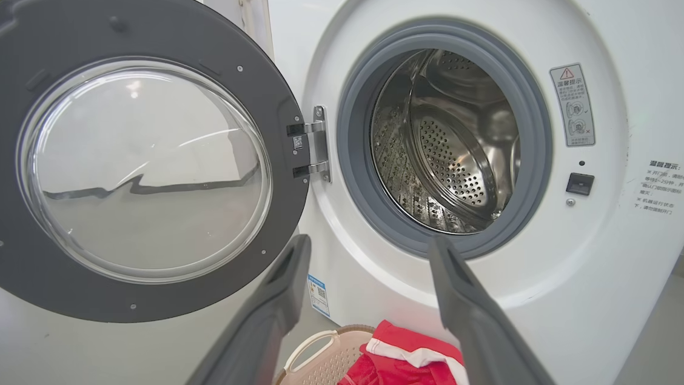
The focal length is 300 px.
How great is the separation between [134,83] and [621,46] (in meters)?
0.520

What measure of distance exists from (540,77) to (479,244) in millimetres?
218

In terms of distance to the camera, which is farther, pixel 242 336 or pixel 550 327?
pixel 550 327

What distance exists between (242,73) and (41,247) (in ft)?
1.141

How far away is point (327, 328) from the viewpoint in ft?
2.432

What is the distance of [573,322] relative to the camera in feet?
1.069

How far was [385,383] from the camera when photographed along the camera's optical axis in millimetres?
443

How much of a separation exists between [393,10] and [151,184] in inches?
15.80

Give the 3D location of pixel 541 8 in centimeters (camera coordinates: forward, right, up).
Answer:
(29.1, 19.6, 18.2)

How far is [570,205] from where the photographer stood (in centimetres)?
31.6

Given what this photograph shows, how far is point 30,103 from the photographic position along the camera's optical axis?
0.346 metres

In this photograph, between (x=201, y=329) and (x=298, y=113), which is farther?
(x=201, y=329)

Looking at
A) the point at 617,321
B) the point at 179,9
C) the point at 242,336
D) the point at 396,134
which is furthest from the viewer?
the point at 396,134

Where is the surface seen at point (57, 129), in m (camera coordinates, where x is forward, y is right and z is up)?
(0.360, -0.333, 0.074)

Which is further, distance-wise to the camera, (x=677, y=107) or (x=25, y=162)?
(x=25, y=162)

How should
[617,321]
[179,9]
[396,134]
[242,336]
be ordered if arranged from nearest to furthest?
[242,336]
[617,321]
[179,9]
[396,134]

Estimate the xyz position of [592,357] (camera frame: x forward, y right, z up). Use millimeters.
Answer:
(319, 305, -200)

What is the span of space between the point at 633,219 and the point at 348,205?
1.375ft

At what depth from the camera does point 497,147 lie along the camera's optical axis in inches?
27.71

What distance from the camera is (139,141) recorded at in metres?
0.402

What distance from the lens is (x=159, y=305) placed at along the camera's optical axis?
0.467 metres

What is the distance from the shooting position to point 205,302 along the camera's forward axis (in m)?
0.507

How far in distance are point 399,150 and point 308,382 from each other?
0.599 meters
